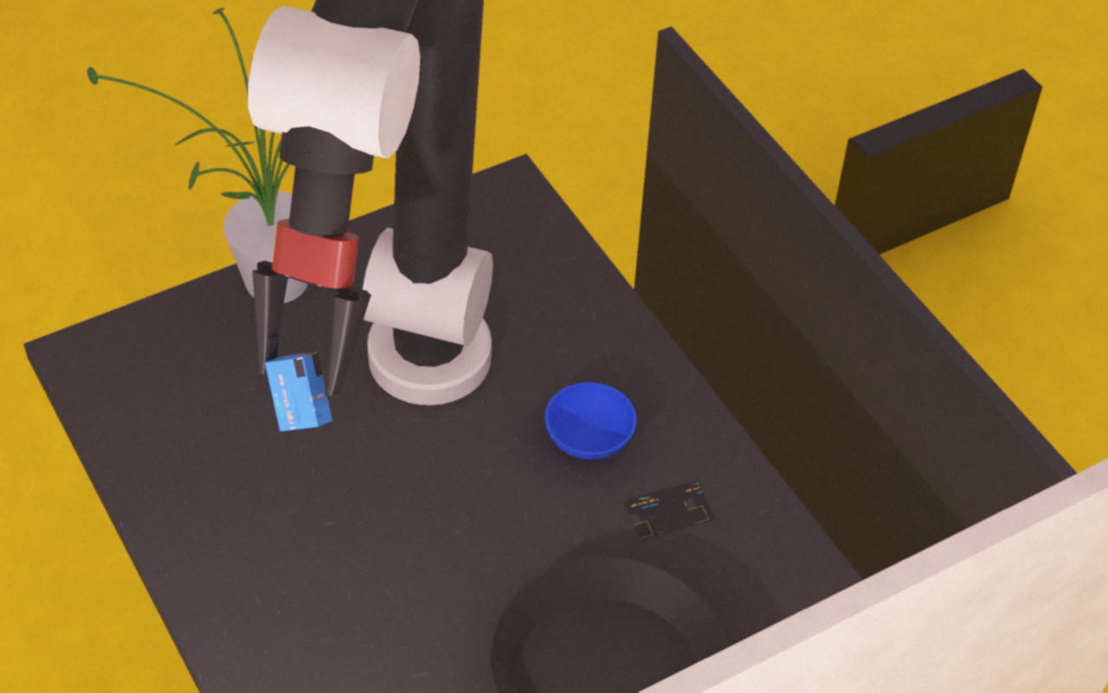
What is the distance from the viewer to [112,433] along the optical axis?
212.7 cm

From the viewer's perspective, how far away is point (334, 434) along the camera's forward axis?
84.09 inches

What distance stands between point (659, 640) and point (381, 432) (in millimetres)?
397

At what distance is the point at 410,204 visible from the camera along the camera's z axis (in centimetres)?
200.1

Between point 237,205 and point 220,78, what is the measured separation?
4.689ft

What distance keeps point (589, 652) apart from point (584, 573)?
0.271ft

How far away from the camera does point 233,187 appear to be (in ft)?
11.185

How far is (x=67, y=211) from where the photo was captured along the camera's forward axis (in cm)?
335.9

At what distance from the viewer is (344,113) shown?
159.9 centimetres

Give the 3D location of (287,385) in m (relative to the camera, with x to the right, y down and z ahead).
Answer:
(-0.236, 0.035, 1.717)

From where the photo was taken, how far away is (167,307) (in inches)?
88.48

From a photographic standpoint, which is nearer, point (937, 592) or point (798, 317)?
point (937, 592)

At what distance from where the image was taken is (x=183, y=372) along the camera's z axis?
2.185m

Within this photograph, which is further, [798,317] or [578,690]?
[798,317]

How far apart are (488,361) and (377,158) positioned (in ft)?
4.441

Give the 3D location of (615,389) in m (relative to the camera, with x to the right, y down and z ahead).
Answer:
(0.069, 0.048, 2.148)

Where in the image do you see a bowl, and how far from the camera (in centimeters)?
(590, 420), 215.4 centimeters
